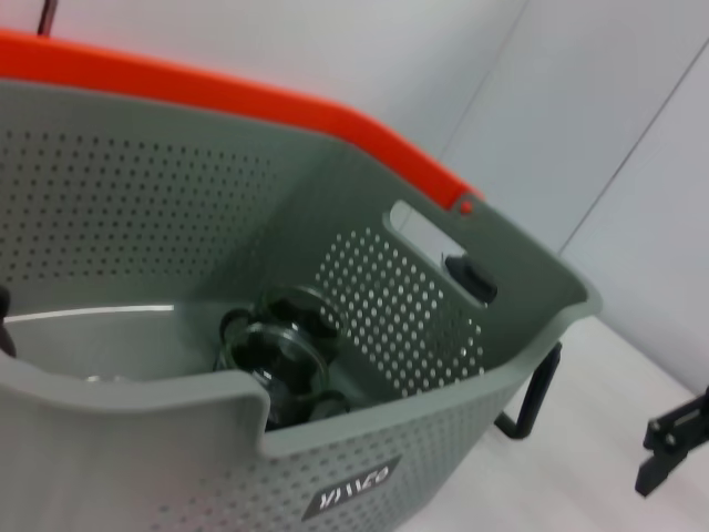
- closest between the spot at x=327, y=384 and the spot at x=343, y=372: spot at x=327, y=384
- closer to viewer the spot at x=486, y=409 vs the spot at x=300, y=461: spot at x=300, y=461
- farther target (the spot at x=702, y=102, the spot at x=605, y=462): spot at x=702, y=102
- the spot at x=546, y=443 z distance from camera (centimeters): 62
